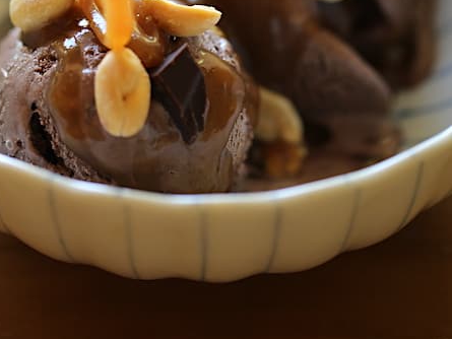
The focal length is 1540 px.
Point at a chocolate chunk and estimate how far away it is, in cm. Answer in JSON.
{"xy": [181, 91], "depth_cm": 25.8}
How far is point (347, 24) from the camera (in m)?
0.31
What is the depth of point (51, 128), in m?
0.27
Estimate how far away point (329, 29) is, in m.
0.31
